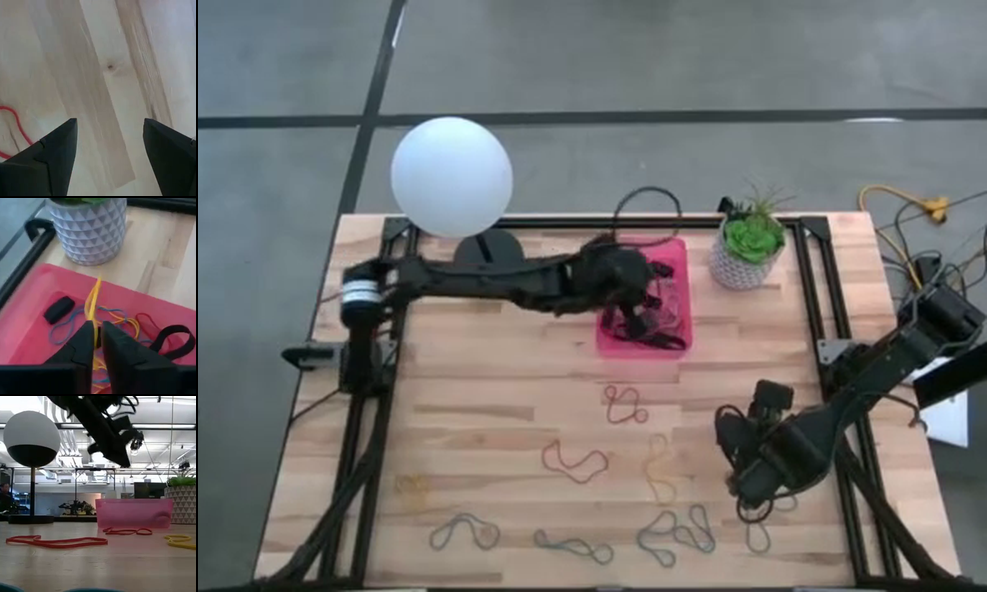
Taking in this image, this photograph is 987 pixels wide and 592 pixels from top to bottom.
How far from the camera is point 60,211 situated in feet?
0.848

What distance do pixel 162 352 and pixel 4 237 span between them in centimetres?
163.5

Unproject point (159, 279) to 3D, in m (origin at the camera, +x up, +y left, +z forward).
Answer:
(0.029, -0.106, 0.316)

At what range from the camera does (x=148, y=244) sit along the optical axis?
1.178ft

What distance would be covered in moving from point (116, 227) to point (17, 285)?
0.215 m

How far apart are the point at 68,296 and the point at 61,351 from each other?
252 millimetres

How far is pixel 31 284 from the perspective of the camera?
277 millimetres

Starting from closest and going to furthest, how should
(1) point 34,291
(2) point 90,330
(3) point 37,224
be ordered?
(2) point 90,330, (1) point 34,291, (3) point 37,224

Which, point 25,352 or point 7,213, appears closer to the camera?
point 25,352

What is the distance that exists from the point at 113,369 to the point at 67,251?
11.03 inches

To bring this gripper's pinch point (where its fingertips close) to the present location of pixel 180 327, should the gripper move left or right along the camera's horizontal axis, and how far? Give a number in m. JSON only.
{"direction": "right", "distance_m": 0.110}

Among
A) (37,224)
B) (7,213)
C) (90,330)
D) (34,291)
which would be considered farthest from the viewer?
(7,213)

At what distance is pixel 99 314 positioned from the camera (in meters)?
0.290

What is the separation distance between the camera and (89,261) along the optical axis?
0.324 meters

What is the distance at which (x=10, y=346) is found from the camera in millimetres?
276

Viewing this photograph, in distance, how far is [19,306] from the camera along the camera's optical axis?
0.976 feet

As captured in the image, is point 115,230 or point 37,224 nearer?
point 115,230

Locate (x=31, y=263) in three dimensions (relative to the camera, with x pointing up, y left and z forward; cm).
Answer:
(6.9, 14.1, 36.0)

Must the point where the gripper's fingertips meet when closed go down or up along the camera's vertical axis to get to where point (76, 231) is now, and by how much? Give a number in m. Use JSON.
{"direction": "up", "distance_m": 0.119}

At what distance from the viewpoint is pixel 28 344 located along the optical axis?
0.910 feet

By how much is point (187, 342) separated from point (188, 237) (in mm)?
222

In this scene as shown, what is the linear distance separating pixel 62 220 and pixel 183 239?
9.36 inches

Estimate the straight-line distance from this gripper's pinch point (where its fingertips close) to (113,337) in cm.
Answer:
2.9

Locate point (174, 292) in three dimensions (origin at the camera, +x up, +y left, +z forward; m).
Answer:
(0.006, -0.124, 0.301)

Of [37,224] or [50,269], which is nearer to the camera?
[50,269]

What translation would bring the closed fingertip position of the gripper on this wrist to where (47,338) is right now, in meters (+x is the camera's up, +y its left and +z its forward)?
(-0.049, 0.082, 0.169)

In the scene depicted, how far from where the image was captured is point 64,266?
35.3 centimetres
